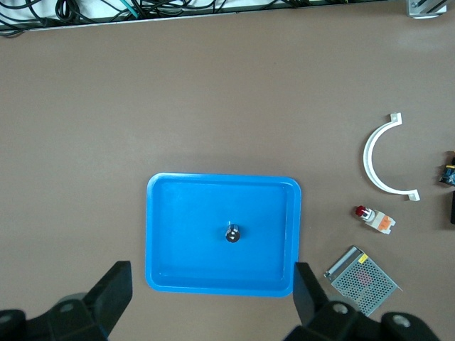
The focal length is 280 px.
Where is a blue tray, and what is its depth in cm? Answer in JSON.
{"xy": [192, 207], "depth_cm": 62.7}
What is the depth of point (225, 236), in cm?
58.0
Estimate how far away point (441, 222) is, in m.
0.623
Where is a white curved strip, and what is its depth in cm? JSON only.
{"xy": [395, 117], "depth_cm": 59.6}
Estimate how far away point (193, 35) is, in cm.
61.6
